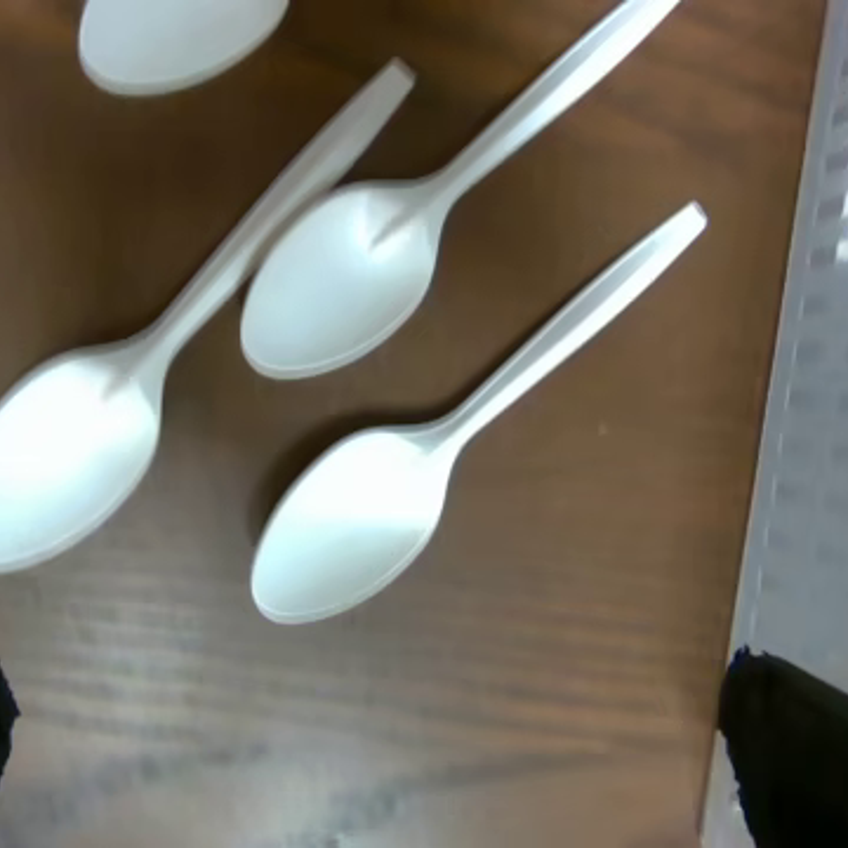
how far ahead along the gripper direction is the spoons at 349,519 0.101 meters
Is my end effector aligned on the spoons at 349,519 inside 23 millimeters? No
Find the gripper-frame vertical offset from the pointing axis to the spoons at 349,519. Down by 0.040 meters
